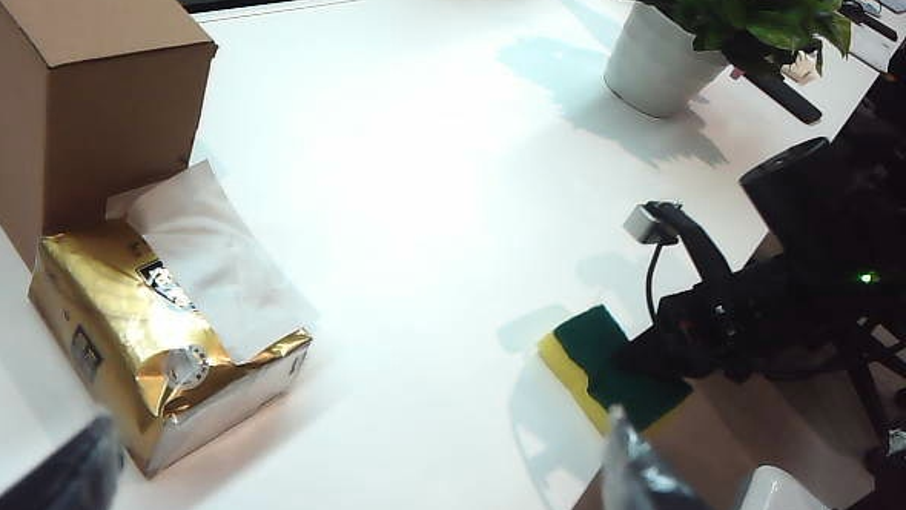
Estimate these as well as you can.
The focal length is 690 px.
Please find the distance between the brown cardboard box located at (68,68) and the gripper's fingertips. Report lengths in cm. That's about 30.4 centimeters.
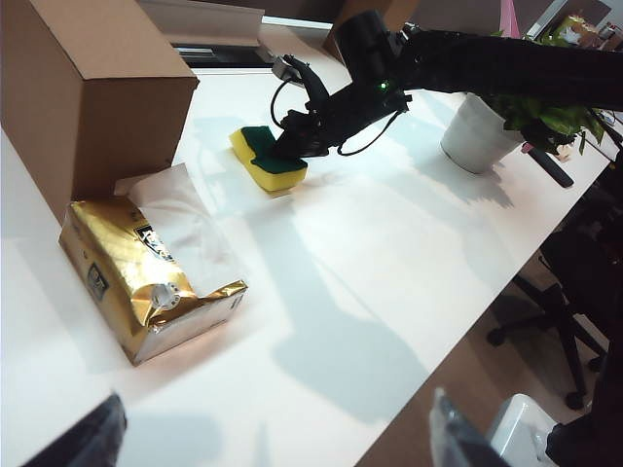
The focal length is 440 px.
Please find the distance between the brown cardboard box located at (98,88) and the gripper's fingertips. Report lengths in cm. That's about 29.4 centimeters.
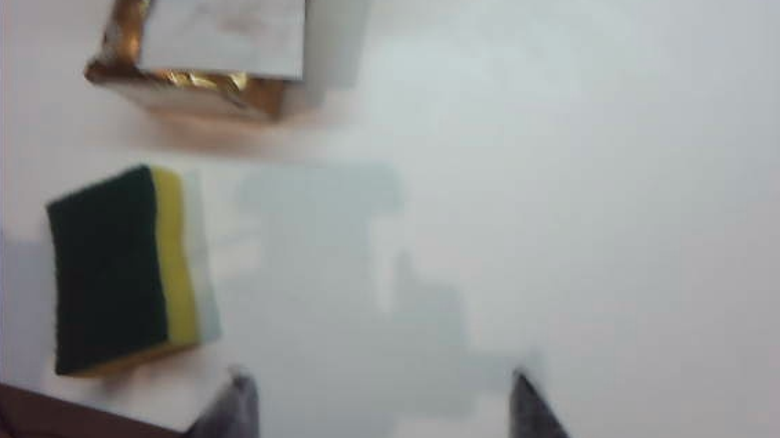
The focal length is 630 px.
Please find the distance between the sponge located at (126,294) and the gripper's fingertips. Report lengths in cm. That's about 29.8 centimeters.
